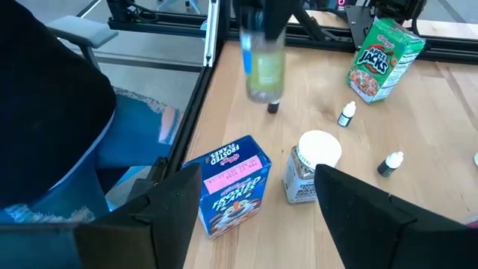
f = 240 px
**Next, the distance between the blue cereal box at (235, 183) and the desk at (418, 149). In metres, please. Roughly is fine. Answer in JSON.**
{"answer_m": 0.34}

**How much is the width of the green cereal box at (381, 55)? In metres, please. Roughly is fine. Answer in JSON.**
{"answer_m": 0.08}

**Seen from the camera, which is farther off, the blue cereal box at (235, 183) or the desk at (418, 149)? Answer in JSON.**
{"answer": "desk"}

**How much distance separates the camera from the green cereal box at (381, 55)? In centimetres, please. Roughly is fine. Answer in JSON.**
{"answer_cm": 40}

